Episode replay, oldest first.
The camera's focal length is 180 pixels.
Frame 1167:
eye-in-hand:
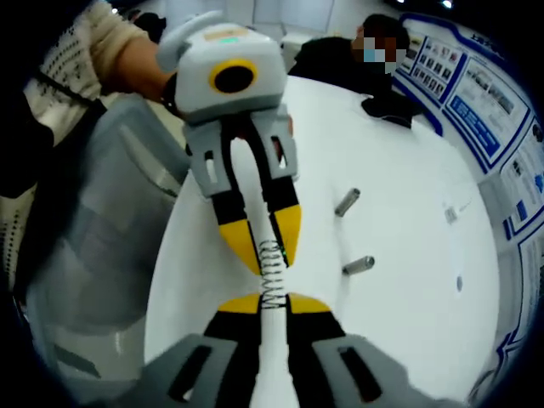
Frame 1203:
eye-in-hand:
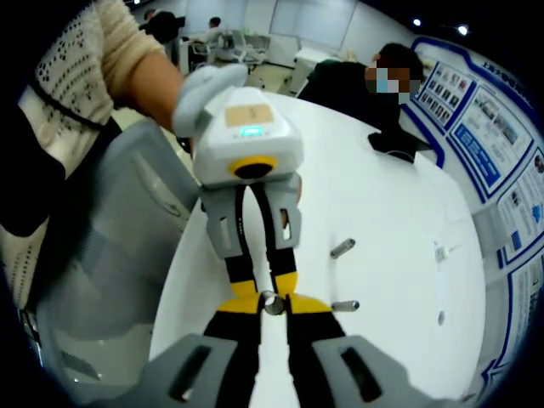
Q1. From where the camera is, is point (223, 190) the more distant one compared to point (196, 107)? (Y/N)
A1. Y

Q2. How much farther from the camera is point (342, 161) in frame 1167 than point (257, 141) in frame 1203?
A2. 23.3 centimetres

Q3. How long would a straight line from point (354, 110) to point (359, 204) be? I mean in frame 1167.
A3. 35.0 centimetres

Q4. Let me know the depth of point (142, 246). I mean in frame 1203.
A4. 21.6 centimetres

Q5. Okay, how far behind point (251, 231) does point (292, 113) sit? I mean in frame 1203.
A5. 22.1 centimetres

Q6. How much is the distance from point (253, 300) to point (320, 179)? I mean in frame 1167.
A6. 23.5 centimetres

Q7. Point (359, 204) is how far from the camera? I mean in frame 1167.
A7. 27.1 centimetres

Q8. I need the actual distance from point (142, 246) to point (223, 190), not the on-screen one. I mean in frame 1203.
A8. 19.3 centimetres

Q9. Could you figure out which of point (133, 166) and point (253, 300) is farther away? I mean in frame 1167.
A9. point (133, 166)

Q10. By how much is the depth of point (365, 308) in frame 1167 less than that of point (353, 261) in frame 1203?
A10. 8.5 centimetres

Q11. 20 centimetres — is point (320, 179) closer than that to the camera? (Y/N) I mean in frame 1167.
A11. N

